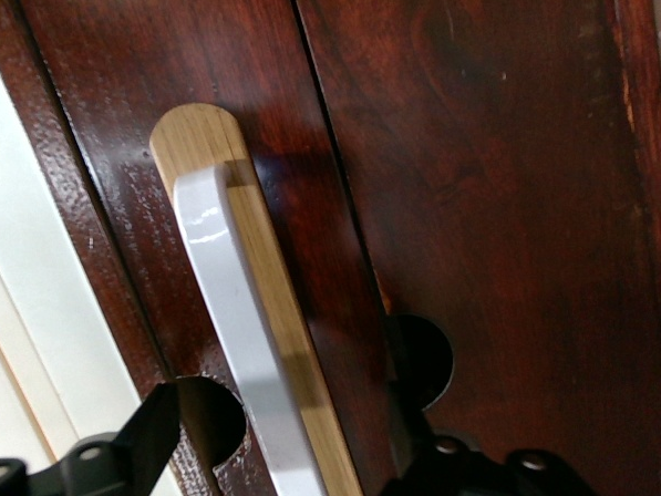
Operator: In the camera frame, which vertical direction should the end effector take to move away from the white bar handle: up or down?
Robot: down
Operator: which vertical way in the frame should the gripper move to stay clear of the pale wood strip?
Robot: down
